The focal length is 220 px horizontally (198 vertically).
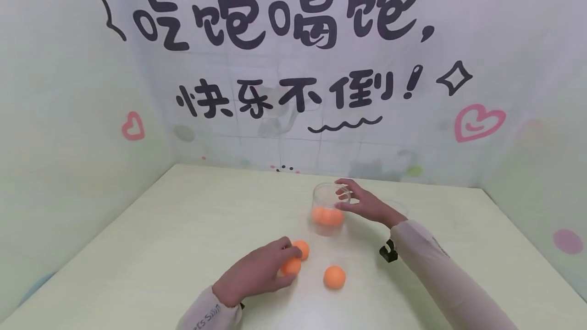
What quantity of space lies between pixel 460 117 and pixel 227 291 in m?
0.66

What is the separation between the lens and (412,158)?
2.145ft

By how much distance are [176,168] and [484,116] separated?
0.91m

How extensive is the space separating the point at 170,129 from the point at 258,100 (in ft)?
0.97

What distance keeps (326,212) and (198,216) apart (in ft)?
1.02

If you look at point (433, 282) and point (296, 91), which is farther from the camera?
point (296, 91)

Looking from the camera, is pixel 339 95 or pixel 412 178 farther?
pixel 412 178

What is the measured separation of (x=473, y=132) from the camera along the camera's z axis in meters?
0.58

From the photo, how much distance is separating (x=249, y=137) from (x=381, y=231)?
0.46 metres

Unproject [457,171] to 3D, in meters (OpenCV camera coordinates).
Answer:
(0.473, 0.027, 0.667)

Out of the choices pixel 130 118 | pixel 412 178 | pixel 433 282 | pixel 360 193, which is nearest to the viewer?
pixel 433 282

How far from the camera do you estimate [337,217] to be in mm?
504

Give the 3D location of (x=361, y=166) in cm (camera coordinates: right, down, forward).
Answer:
(18.8, 1.3, 68.5)

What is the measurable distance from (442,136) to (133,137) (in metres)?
0.81

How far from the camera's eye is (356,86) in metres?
0.54

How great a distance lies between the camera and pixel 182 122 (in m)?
0.65

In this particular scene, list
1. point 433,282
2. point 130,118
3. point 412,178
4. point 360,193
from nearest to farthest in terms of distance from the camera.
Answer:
point 433,282 → point 360,193 → point 130,118 → point 412,178

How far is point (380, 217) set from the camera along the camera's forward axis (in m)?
0.42

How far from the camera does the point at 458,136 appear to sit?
59.5cm

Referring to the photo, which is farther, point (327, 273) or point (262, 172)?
point (262, 172)

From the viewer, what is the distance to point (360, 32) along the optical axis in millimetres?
470

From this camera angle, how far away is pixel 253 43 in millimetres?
501

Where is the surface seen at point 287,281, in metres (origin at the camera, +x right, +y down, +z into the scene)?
(-0.024, 0.220, 0.369)
